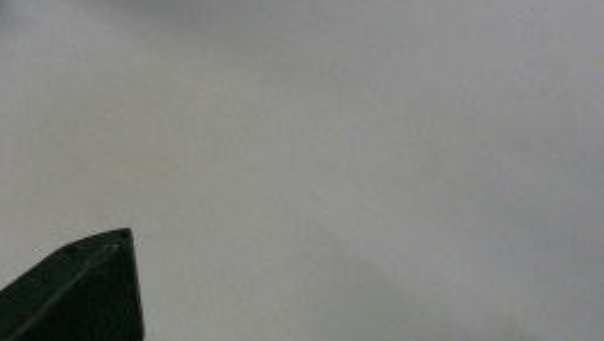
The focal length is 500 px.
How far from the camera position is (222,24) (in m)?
0.28

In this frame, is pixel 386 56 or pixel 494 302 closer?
pixel 494 302

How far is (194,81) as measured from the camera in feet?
0.82

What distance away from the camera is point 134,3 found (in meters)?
0.33

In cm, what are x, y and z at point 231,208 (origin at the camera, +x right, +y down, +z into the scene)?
(-2.6, 1.4, 18.6)

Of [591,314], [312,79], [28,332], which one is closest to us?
[28,332]

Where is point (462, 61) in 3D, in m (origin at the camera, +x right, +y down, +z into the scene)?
(0.066, -0.045, 0.206)

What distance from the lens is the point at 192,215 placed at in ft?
0.62

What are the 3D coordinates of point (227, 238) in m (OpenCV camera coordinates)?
(-0.026, 0.024, 0.177)

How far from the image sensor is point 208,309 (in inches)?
6.24

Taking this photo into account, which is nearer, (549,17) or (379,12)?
(549,17)

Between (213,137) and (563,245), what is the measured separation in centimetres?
14.2

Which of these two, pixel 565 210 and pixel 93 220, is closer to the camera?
pixel 565 210

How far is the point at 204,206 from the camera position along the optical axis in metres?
0.19

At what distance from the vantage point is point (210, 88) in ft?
0.79

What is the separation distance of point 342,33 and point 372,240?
0.12 meters

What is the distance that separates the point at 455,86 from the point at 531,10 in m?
0.06

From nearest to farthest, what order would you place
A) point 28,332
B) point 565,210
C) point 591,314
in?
1. point 28,332
2. point 591,314
3. point 565,210

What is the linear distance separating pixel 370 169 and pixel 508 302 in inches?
2.69

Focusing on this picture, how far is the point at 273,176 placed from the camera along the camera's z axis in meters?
0.19

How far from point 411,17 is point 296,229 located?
124 millimetres

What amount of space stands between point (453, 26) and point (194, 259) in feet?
0.49

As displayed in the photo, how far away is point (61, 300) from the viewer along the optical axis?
6.9cm
